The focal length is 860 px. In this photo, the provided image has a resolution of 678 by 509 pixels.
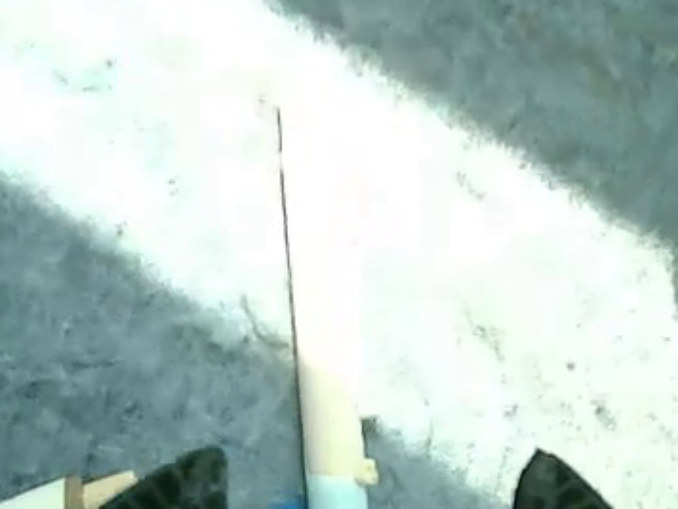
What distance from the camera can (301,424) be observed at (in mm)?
177

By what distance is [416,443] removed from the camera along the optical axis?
179 millimetres

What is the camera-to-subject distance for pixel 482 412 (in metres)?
0.182

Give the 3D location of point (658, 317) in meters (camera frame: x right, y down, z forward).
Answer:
(0.068, 0.014, 0.187)

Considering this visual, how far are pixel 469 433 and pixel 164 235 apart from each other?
76 mm

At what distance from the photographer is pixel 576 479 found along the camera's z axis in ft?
0.397

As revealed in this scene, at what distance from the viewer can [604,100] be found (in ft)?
0.618

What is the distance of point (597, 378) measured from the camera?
0.185 metres

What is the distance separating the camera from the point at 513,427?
182 mm

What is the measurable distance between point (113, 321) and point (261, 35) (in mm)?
66

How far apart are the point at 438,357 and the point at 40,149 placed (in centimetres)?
9.2

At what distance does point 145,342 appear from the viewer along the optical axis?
6.81 inches

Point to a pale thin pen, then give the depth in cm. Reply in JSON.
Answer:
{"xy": [317, 408], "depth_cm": 17.6}

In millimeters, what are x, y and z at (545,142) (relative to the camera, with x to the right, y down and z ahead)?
(43, -24, 186)

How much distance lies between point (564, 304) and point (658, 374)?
25 millimetres
